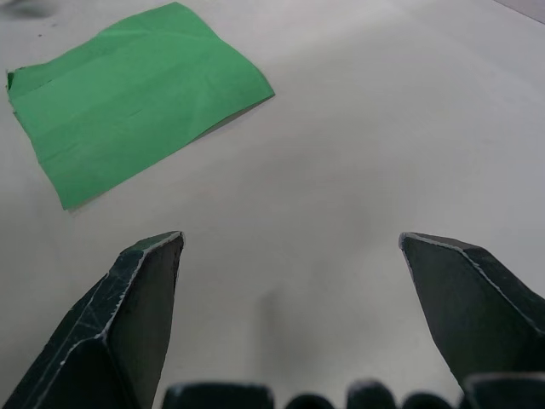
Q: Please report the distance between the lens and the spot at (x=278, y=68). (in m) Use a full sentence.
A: The camera is separated from the spot at (x=278, y=68) by 0.215m.
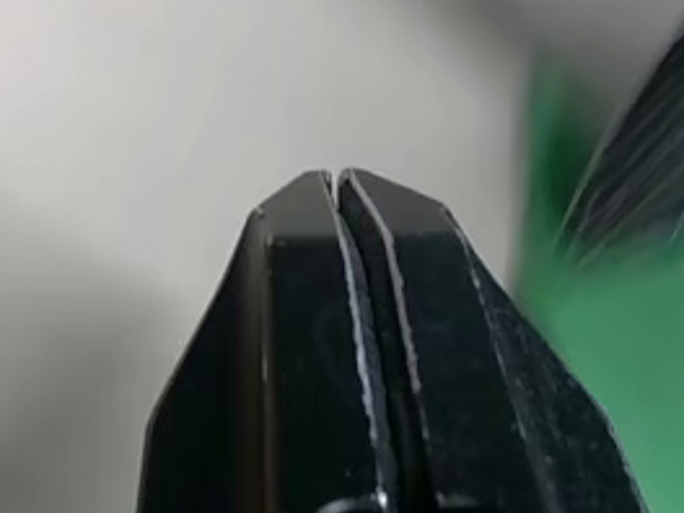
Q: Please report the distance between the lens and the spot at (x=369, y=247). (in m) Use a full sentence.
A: The camera is separated from the spot at (x=369, y=247) by 0.077m.
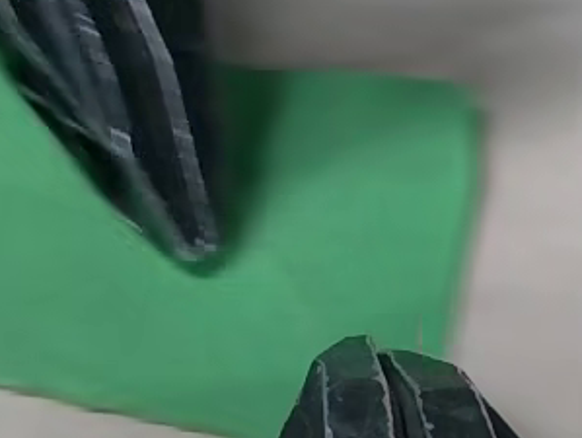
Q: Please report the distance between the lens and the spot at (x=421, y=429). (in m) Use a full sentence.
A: The camera is separated from the spot at (x=421, y=429) by 0.071m.
